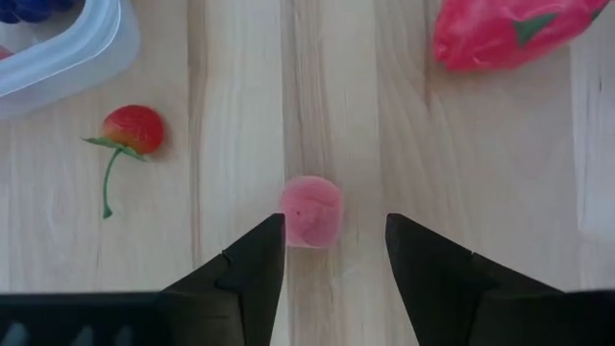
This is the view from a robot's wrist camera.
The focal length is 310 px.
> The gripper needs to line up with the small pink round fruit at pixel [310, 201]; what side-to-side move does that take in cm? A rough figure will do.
left by 1 cm
